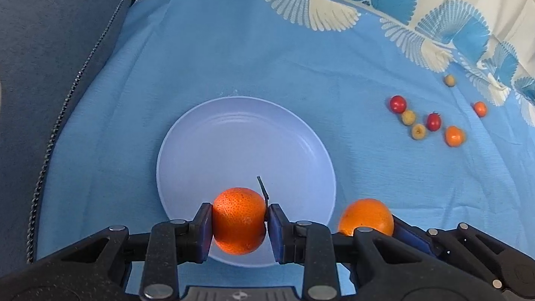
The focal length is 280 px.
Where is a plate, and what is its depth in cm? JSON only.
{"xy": [243, 132], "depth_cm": 32.0}
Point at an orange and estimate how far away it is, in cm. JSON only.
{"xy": [239, 219], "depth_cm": 12.9}
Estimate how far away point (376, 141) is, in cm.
36.9
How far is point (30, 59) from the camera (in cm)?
19.2
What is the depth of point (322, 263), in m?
0.072
